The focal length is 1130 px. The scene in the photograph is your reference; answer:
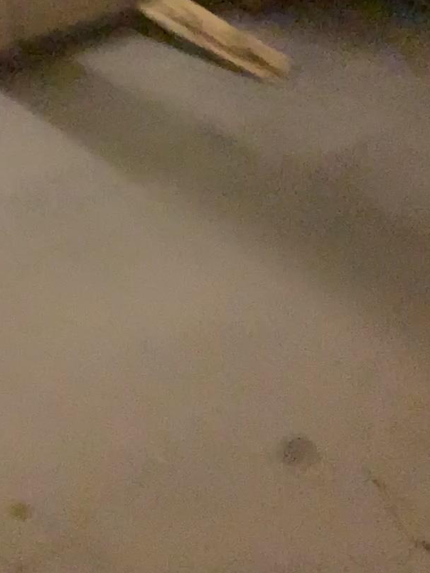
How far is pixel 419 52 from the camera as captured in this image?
2613mm

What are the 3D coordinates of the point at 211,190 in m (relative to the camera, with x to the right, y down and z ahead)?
(-0.01, -0.18, 2.17)

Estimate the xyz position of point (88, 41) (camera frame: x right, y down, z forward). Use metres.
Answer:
(-0.30, -0.58, 2.64)

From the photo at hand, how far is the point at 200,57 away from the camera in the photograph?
8.42ft

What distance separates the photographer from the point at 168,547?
1.59 m

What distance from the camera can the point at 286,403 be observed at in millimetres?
1779

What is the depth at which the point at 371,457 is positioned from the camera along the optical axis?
1690 mm

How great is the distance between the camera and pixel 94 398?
179cm

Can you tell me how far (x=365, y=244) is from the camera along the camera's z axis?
6.84ft

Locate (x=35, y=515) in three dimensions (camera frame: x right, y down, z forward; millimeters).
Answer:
(-258, 330, 1627)

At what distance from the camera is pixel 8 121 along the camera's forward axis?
2.29m

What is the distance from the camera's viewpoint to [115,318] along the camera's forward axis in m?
1.91
